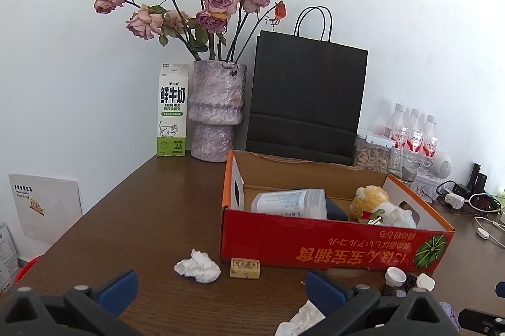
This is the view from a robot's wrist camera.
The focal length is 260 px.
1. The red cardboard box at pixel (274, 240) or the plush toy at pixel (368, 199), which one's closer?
The red cardboard box.
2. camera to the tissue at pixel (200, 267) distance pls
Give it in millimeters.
264mm.
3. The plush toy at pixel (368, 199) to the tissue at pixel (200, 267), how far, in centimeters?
29cm.
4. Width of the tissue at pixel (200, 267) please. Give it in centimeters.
3cm.
